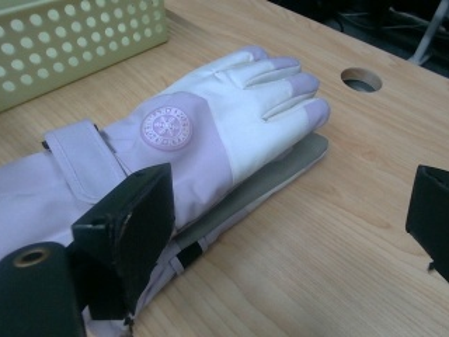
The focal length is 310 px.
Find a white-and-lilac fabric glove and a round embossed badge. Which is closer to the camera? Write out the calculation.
White-and-lilac fabric glove: at (237, 111), depth ≈ 20.0 cm
Round embossed badge: at (167, 129), depth ≈ 17.9 cm
Comparison: 17.9 < 20.0
Closer to the camera: round embossed badge
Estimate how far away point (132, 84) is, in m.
0.324
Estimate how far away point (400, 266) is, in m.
0.219
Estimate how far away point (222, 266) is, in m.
0.209
